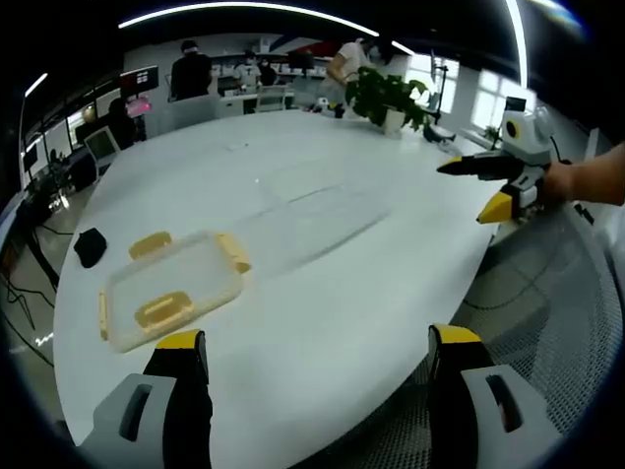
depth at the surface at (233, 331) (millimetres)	162
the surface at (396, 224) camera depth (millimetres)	294
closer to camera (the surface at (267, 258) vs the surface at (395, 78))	surface at (267, 258)
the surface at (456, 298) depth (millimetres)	196
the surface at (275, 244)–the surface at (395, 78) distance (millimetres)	831
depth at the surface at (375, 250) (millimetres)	250
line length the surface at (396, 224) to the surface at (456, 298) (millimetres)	141
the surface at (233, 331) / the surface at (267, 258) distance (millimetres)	92
